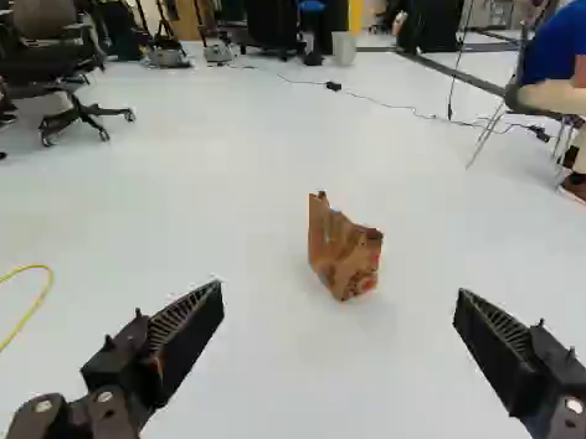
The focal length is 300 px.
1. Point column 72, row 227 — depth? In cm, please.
It's about 165.7 centimeters away.
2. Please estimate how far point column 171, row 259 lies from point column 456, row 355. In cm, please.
Estimated: 123.5 centimeters.
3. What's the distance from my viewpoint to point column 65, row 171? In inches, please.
Roughly 83.7 inches.
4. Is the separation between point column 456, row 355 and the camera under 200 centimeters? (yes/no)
Yes.
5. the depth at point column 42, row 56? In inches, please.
I'd say 80.3 inches.
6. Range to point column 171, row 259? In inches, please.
I'd estimate 56.3 inches.
